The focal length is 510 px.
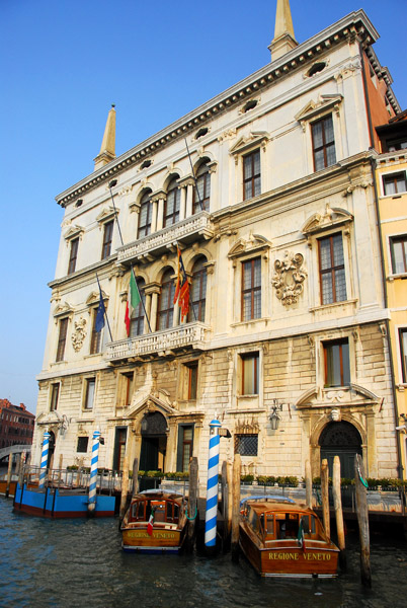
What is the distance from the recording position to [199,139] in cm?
2831

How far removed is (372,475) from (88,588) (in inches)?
382

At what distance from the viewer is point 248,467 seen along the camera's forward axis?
20.2 meters

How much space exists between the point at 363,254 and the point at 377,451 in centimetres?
703

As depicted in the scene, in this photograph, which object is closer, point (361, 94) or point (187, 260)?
point (361, 94)

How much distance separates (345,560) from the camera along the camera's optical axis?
495 inches

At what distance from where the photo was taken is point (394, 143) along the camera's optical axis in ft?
70.1

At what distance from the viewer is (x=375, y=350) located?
17.8 meters

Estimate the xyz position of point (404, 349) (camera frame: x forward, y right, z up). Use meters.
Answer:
(17.38, 6.80, -1.52)

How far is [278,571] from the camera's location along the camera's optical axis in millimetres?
11820

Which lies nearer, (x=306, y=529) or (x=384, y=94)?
(x=306, y=529)

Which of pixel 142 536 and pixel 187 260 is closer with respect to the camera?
pixel 142 536

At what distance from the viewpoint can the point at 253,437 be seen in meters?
20.8

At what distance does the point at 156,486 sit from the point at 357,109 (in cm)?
1784

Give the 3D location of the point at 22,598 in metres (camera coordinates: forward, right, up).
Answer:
(10.70, -3.77, -6.13)

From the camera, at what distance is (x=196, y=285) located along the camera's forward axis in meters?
26.0

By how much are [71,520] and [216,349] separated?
9.20 meters

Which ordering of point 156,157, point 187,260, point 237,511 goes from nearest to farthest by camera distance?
1. point 237,511
2. point 187,260
3. point 156,157

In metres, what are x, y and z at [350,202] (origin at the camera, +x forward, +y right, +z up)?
(20.20, 5.79, 4.00)

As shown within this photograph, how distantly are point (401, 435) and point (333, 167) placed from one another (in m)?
10.7

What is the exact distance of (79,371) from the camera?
3117 cm

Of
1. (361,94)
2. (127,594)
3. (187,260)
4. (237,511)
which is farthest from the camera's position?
(187,260)

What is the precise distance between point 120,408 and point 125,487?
30.6ft
